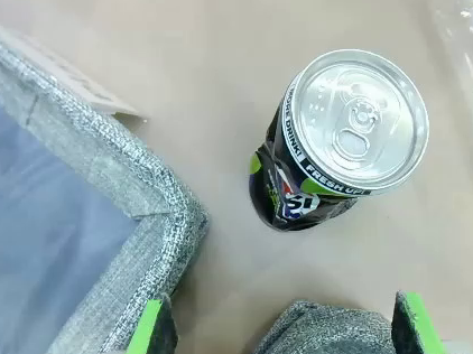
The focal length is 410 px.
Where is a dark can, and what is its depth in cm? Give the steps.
Pixel: (348, 132)
Endpoints: (298, 73), (360, 196)
Span in the image = √((360 − 298)² + (196 − 73)²) = 138 px
Real span ≈ 4.9 cm
Distance from the camera = focal length × real span / span in the image = 410 × 4.9 / 138 = 14.6 cm
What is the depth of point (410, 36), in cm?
29.2
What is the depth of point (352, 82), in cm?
14.2
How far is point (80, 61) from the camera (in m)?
0.253
